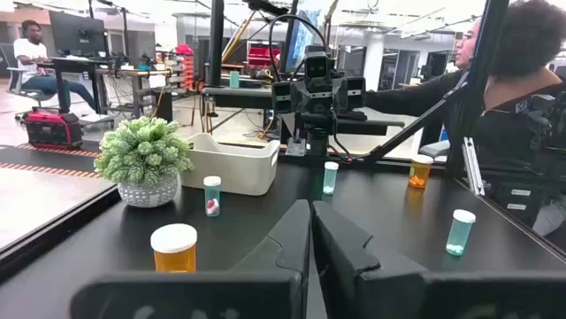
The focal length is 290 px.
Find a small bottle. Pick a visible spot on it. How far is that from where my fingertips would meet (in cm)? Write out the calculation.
Where the fingertips would meet: at (312, 212), depth ≈ 11.0 cm
Small bottle: at (210, 207), depth ≈ 39.2 cm
Forward = object depth - fingertip depth = 39.2 - 11.0 = 28.2 cm
Right of the fingertips ≈ -11.2 cm
Down from the fingertips ≈ 4.3 cm
Straight-line distance = sqrt(forward^2 + right^2 + down^2) = sqrt(28.2^2 + (-11.2)^2 + 4.3^2) = 30.6 cm
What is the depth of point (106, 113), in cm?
317.5
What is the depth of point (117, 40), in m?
3.37
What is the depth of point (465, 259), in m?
0.34
